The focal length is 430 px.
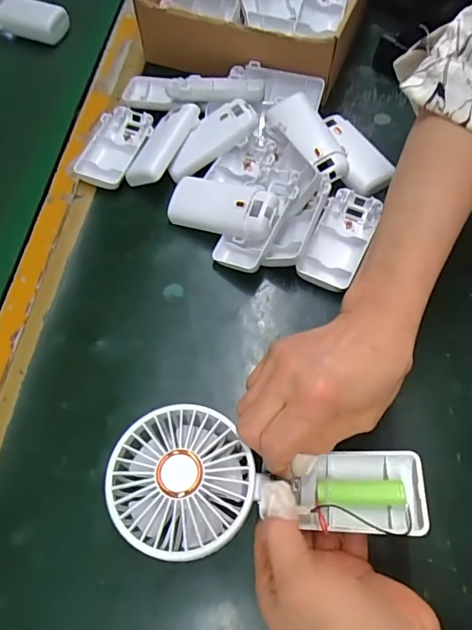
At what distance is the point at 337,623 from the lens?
0.609 ft

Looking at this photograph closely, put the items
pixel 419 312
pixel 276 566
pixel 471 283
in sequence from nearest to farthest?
pixel 276 566 → pixel 419 312 → pixel 471 283

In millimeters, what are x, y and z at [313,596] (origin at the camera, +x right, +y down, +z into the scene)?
(35, 128, 192)

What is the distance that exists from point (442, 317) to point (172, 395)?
0.218m

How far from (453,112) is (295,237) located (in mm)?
147

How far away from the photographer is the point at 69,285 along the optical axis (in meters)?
0.358

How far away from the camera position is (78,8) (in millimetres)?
675

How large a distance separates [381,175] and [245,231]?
0.143m

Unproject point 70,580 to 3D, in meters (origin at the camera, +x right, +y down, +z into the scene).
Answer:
(-0.104, 0.167, 0.264)

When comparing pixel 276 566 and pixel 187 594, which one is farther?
pixel 187 594

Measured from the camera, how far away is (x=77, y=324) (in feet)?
1.119

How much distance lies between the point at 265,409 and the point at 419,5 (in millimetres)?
488

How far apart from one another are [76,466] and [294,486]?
0.151 m

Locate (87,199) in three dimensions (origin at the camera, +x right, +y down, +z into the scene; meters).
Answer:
(-0.138, -0.107, 0.401)

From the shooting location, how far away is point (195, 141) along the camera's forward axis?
0.404 metres

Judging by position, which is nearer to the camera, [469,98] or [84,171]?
[469,98]

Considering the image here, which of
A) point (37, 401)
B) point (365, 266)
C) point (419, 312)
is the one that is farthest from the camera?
point (37, 401)

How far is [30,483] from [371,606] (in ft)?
0.737

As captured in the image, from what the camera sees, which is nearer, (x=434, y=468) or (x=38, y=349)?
(x=434, y=468)

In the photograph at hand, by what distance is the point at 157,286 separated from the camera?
36.0 centimetres

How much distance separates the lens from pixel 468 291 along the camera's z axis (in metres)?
0.353

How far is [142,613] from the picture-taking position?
25.4 centimetres

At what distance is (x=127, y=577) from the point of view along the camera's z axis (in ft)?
0.866
